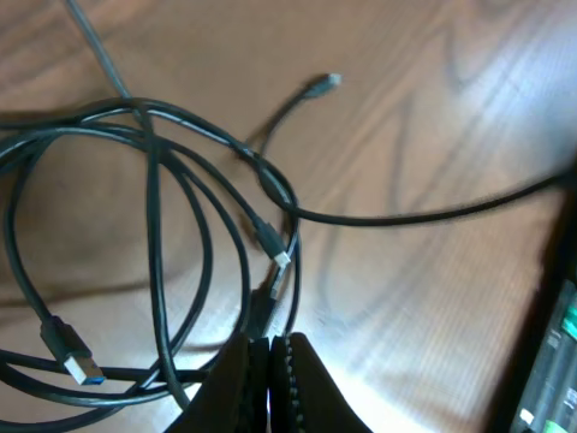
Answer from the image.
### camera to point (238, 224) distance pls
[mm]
Looks like 251 mm.

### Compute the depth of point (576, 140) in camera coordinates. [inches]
I'd say 16.2 in.

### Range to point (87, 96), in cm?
Estimated at 22.1 cm.

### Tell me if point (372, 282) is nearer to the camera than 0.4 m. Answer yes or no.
yes

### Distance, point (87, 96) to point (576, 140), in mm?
Best guess: 455 mm.

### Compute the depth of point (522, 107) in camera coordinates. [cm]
38.2 cm.

